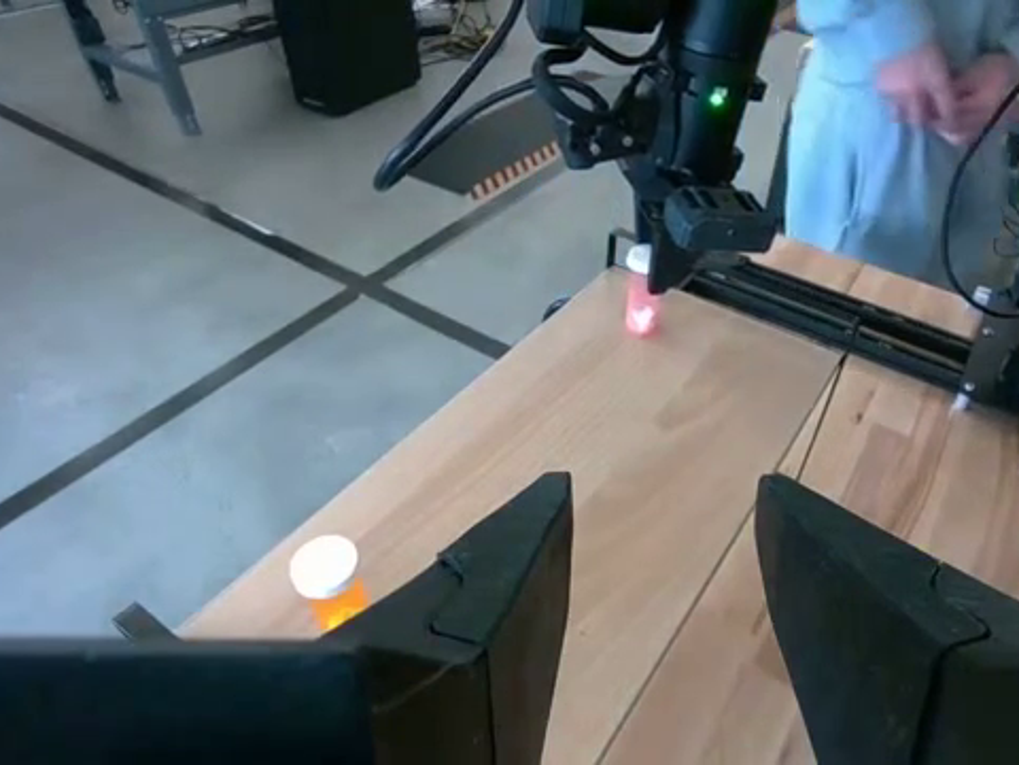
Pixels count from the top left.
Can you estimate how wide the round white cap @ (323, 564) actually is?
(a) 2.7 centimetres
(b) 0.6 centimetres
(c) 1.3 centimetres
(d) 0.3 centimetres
(a) 2.7 centimetres
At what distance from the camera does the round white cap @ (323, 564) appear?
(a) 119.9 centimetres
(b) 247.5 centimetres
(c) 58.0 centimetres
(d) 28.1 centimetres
(d) 28.1 centimetres
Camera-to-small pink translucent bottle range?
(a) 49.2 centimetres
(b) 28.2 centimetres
(a) 49.2 centimetres
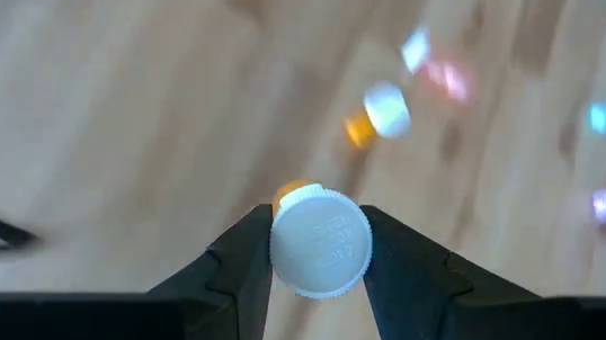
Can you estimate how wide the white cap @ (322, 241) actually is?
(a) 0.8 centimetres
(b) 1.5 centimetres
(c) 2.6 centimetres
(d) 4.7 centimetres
(c) 2.6 centimetres
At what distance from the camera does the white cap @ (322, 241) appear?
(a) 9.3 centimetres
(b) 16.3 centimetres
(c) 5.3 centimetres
(a) 9.3 centimetres
